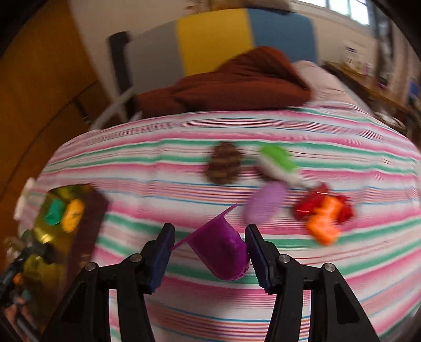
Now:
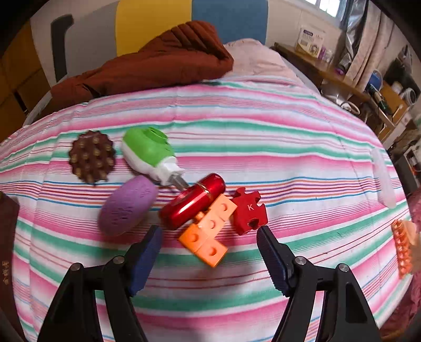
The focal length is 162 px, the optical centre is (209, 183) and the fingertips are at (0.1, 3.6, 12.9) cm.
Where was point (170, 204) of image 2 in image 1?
[301, 202]
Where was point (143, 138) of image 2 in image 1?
[277, 153]
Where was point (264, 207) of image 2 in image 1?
[349, 206]
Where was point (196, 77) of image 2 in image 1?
[284, 103]
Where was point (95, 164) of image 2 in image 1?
[231, 170]
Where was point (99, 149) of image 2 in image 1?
[235, 158]
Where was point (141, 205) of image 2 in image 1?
[280, 202]
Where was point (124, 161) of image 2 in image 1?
[251, 170]
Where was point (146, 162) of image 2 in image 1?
[281, 171]
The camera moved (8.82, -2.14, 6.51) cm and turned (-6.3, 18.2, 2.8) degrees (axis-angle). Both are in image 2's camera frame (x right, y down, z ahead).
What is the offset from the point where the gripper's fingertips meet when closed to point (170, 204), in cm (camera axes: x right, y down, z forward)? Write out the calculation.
Match in image 1: (301, 202)
Lens distortion: too large to triangulate
Depth ≈ 14.4 cm
Right of the camera = (x − centre x) × depth ÷ focal length = (170 − 209) × 14.4 ÷ 162 = -3.5 cm
Down from the camera = (y − centre y) × depth ÷ focal length = (204 − 183) × 14.4 ÷ 162 = 1.9 cm
Offset = (right, down, depth) − fingertips = (-3.5, 1.9, 14.4) − (0.1, 3.6, 12.9) = (-3.6, -1.7, 1.5) cm
Between the fingers? no
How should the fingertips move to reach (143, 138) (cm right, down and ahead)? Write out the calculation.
Match in image 1: (277, 153)
Lens distortion: too large to triangulate
Depth ≈ 14.7 cm
Right of the camera ≈ -6.6 cm
Down from the camera ≈ -4.5 cm
Offset = (right, down, depth) − fingertips = (-6.6, -4.5, 14.7) − (0.1, 3.6, 12.9) = (-6.7, -8.1, 1.8) cm
Between the fingers? no
